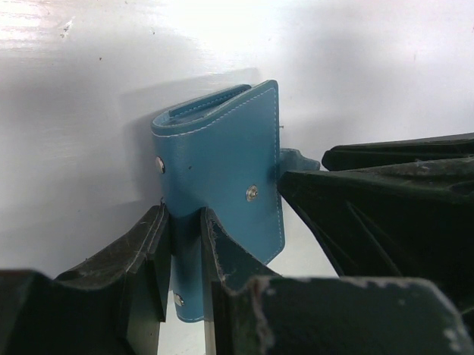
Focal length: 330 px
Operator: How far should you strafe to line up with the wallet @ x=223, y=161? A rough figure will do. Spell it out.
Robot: right sixteen millimetres
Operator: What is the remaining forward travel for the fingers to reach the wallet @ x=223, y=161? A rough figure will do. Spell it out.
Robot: twelve millimetres
